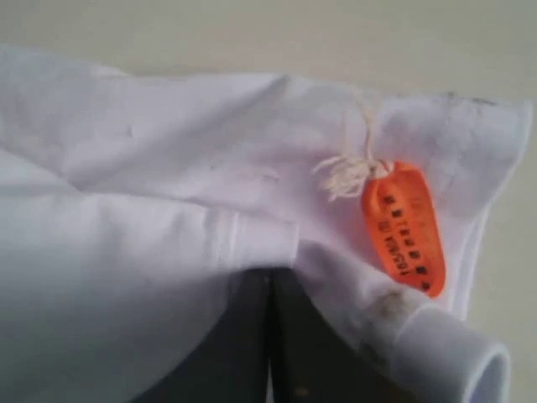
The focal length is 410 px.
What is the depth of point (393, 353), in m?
0.090
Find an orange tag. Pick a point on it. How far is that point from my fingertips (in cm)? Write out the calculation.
Where the fingertips would meet: at (272, 301), depth ~ 12.0 cm
Orange tag: at (398, 209), depth ~ 10.9 cm
Forward = object depth - fingertip depth = 10.9 - 12.0 = -1.1 cm
Right of the fingertips ~ 3.3 cm
Down from the fingertips ~ -2.7 cm
Straight-line distance = sqrt(forward**2 + right**2 + down**2) = sqrt((-1.1)**2 + 3.3**2 + (-2.7)**2) = 4.4 cm
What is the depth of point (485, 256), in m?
0.134
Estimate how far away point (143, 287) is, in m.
0.117
